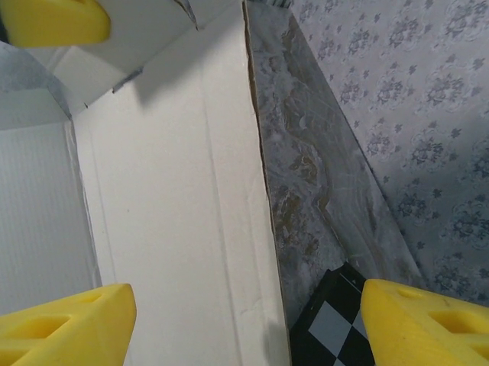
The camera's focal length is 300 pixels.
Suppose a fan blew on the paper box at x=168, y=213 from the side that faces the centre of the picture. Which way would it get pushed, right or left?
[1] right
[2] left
2
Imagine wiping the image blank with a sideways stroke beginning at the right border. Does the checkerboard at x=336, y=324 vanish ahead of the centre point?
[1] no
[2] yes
2
